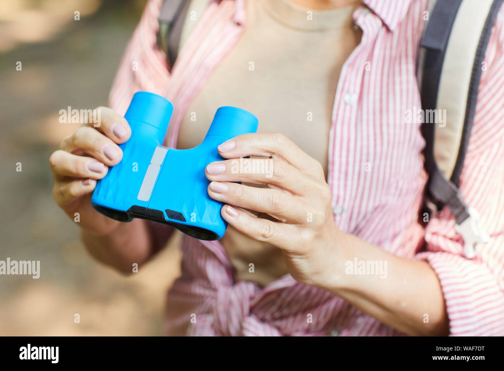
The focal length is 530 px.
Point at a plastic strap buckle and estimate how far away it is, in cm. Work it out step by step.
Position in the image: (472, 233)
Endpoints: (470, 207), (472, 258)
Span in the image = sqrt((472 - 470)^2 + (258 - 207)^2) = 51 px
Physical span ≈ 4.2 cm
Distance from the camera = focal length * physical span / span in the image = 530 * 4.2 / 51 = 43.6 cm
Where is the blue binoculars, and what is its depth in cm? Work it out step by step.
Position in the image: (168, 170)
Endpoints: (118, 220), (230, 108)
Span in the image = sqrt((230 - 118)^2 + (220 - 108)^2) = 158 px
Physical span ≈ 11.9 cm
Distance from the camera = focal length * physical span / span in the image = 530 * 11.9 / 158 = 39.9 cm
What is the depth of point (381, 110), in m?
0.448
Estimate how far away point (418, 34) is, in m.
0.436
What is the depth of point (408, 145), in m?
0.452
